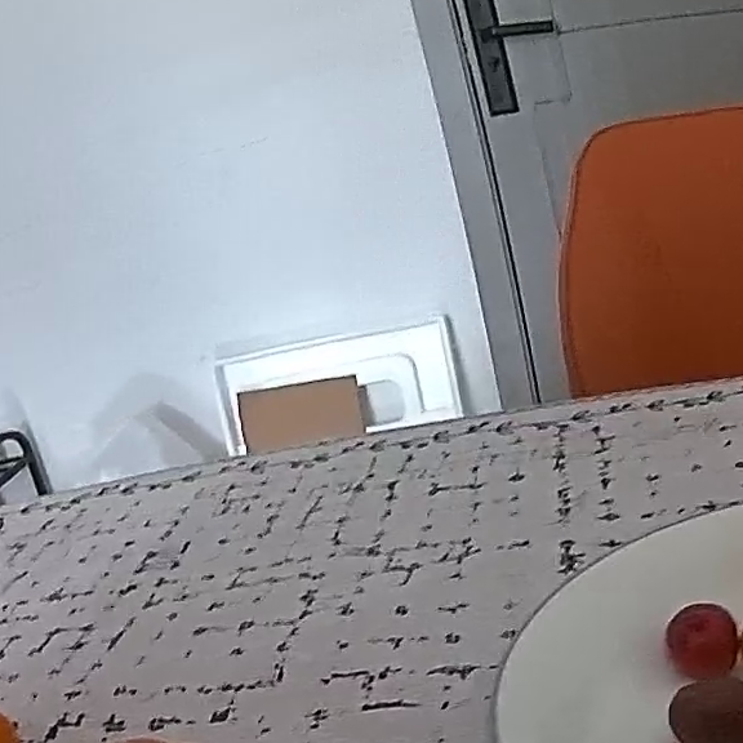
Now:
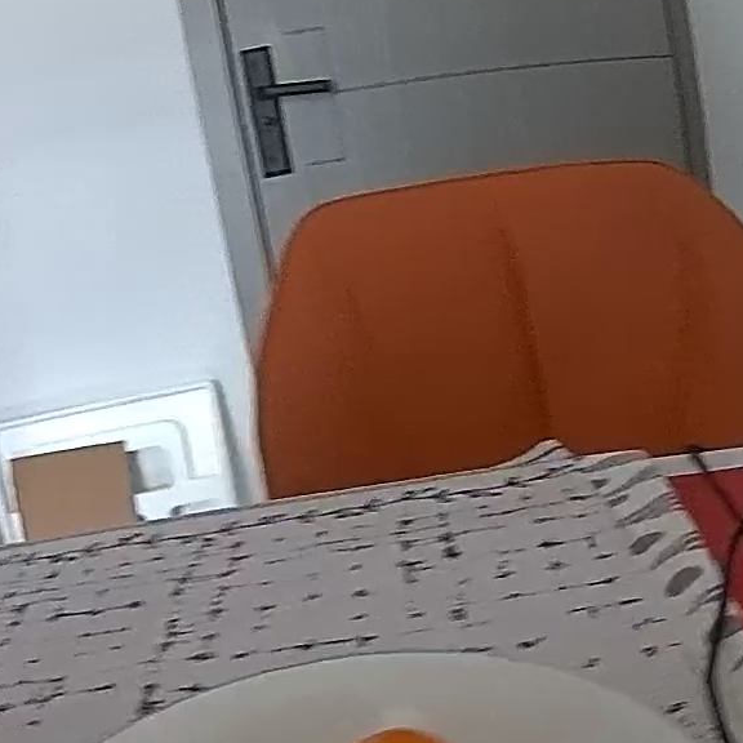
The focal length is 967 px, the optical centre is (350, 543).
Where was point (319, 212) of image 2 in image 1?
[600, 136]
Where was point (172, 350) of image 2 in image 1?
[400, 287]
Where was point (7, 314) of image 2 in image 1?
[233, 251]
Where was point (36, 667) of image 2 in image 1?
[434, 532]
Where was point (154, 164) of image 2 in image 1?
[379, 103]
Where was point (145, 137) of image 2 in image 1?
[369, 77]
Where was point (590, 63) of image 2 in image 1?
out of view
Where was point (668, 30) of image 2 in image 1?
out of view
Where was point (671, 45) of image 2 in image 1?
out of view
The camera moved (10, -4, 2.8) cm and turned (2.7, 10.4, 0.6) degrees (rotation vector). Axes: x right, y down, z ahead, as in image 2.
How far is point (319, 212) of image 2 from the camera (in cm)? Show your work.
Match in image 1: (600, 136)
Lens distortion: too large to triangulate
Depth ≈ 77.7 cm
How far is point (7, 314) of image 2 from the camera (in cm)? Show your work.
Match in image 1: (233, 251)
Lens distortion: too large to triangulate
Depth ≈ 171.3 cm
